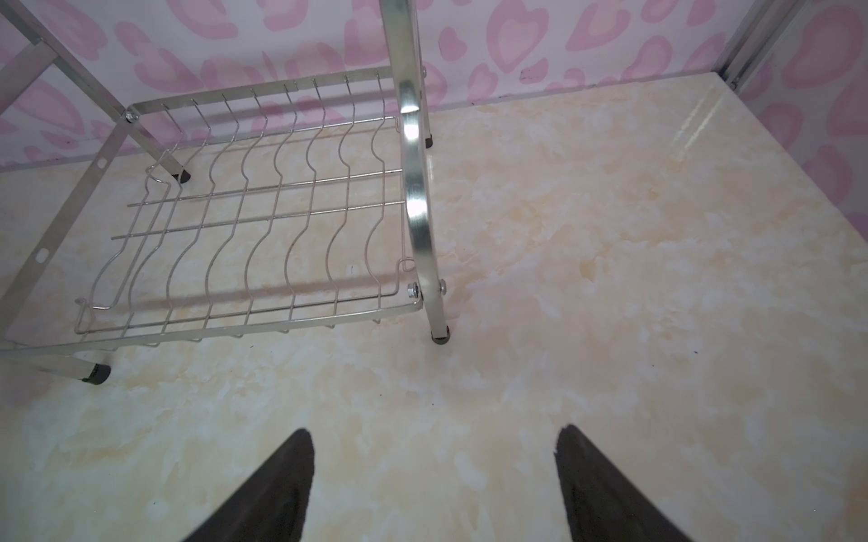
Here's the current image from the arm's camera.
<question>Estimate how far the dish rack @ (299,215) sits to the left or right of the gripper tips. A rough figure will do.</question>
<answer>14 centimeters to the left</answer>
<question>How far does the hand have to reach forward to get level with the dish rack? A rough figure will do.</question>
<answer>27 centimeters</answer>
